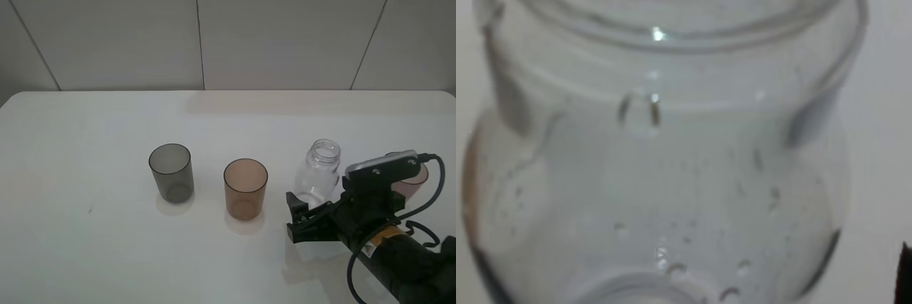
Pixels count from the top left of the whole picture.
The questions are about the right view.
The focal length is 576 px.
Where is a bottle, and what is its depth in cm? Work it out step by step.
Location: (666, 144)
Opposite edges: (472, 133), (842, 133)
Span in pixels = 842 - 472 = 370 px
True span ≈ 15.7 cm
Depth = focal length × true span / span in pixels = 576 × 15.7 / 370 = 24.4 cm
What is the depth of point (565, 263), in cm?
20.2
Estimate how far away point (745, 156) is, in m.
0.24
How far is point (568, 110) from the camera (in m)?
0.25
